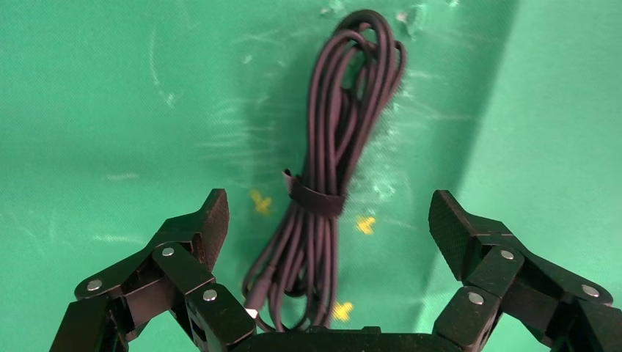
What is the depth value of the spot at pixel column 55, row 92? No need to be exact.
18 centimetres
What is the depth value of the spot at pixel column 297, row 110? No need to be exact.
19 centimetres
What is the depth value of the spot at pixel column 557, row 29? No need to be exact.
18 centimetres
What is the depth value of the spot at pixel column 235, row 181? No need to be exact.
20 centimetres
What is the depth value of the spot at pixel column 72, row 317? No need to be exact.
8 centimetres
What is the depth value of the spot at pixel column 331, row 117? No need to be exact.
17 centimetres
